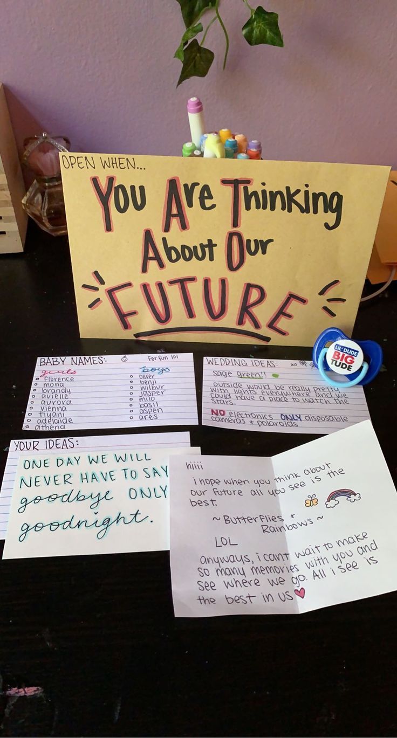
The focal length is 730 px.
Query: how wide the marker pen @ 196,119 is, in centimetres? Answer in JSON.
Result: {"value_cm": 1.1}
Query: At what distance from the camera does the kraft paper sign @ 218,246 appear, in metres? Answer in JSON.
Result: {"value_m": 0.571}
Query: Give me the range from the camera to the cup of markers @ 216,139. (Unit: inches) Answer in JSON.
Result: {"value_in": 21.9}
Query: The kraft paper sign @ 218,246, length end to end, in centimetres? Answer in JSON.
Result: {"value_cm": 23.3}
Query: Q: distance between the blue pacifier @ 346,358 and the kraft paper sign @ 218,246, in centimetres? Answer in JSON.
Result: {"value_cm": 13.4}
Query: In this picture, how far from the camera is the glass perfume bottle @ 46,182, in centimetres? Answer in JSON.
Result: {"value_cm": 70.0}
